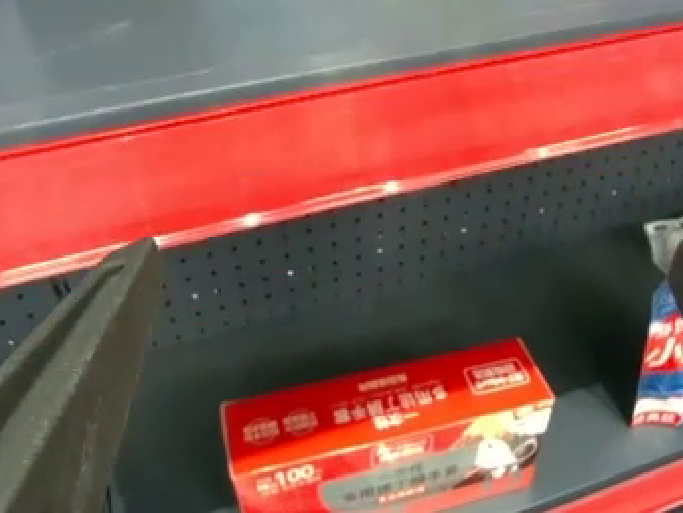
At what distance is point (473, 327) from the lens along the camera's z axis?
693 millimetres

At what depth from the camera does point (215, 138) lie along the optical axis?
0.693ft

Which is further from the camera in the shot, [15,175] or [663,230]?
[663,230]

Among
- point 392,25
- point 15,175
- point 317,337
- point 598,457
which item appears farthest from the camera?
point 317,337

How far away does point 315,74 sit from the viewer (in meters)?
0.22

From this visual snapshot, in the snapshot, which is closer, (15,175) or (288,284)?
(15,175)

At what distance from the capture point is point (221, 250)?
0.65 m

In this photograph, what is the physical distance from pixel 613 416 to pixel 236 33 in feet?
1.69

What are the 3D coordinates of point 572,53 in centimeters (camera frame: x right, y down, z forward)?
(8.3, -7.3, 23.7)

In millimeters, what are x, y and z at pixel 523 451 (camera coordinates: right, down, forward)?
(143, 153, 506)

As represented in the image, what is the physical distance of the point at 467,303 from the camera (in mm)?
717

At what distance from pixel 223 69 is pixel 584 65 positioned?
0.422 ft

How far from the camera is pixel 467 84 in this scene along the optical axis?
0.753 ft

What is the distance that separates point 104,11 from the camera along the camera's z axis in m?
0.27

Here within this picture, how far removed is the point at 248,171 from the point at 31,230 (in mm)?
68

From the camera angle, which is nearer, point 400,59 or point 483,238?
point 400,59

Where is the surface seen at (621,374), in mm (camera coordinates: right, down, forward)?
(276, 116, 636)

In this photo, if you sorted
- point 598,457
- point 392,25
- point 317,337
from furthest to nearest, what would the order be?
1. point 317,337
2. point 598,457
3. point 392,25

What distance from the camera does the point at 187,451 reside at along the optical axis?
0.60 metres

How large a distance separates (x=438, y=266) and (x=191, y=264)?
0.889 ft

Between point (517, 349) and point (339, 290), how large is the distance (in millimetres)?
254

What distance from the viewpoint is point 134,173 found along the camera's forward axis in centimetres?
20.9

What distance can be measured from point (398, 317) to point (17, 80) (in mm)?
525
